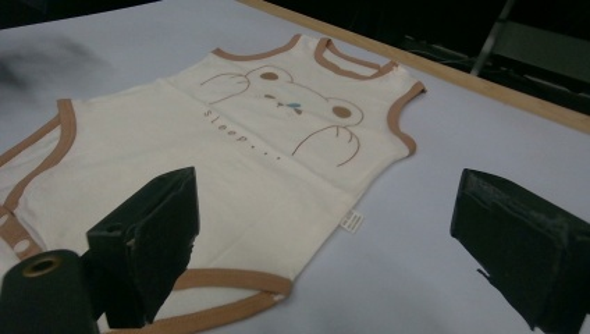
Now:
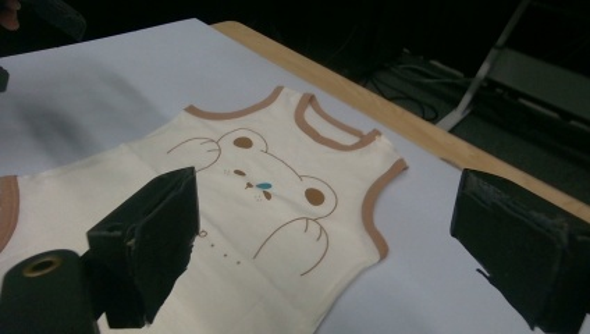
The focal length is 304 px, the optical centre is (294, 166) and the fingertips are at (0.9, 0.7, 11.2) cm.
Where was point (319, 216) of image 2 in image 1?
[348, 125]
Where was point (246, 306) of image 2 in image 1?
[291, 187]
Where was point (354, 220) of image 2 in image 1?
[381, 127]
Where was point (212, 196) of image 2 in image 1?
[247, 113]
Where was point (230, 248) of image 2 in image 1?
[269, 148]
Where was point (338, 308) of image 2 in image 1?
[376, 186]
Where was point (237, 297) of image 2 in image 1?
[281, 181]
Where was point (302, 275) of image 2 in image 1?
[338, 165]
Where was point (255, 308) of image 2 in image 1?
[299, 188]
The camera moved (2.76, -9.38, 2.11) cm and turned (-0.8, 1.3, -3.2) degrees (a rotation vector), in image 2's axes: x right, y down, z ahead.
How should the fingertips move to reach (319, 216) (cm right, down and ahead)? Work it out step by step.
Match in image 1: (348, 125)
Lens distortion: small
Corrected for the turn = (348, 125) rotated by (0.8, -1.3, 3.2) degrees = (343, 124)
Shift in y = 124 − 216 = -92 px
Pixels from centre = 124 − 166 = -42 px
Depth = (focal length × move down − pixels from centre × move ahead) ÷ shift = (304 × (-9.38) − (-42) × 2.11) ÷ (-92) = (-2851.52 − (-88.62)) ÷ (-92) = -2762.9 ÷ (-92) = 30.0 cm
Right of the camera = (x − centre x) × depth ÷ focal length = (319 − 294) × 30.0 ÷ 304 = 2.5 cm
Down from the camera = (y − centre y) × depth ÷ focal length = (216 − 166) × 30.0 ÷ 304 = 4.9 cm
Offset = (right, down, depth) − fingertips = (2.5, 4.9, 30.0) − (0.9, 0.7, 11.2) = (1.6, 4.2, 18.8) cm
Between the fingers? no
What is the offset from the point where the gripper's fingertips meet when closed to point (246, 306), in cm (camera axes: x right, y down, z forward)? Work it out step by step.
Match in image 1: (291, 187)
Lens distortion: small
Corrected for the turn = (291, 187) rotated by (0.8, -1.3, 3.2) degrees = (283, 182)
Shift in y = 182 − 306 = -124 px
Pixels from centre = 182 − 166 = 16 px
Depth = (focal length × move down − pixels from centre × move ahead) ÷ shift = (304 × (-9.38) − 16 × 2.11) ÷ (-124) = (-2851.52 − 33.76) ÷ (-124) = -2885.28 ÷ (-124) = 23.3 cm
Right of the camera = (x − centre x) × depth ÷ focal length = (246 − 294) × 23.3 ÷ 304 = -3.7 cm
Down from the camera = (y − centre y) × depth ÷ focal length = (306 − 166) × 23.3 ÷ 304 = 10.7 cm
Offset = (right, down, depth) − fingertips = (-3.7, 10.7, 23.3) − (0.9, 0.7, 11.2) = (-4.6, 10.0, 12.1) cm
Between the fingers? no
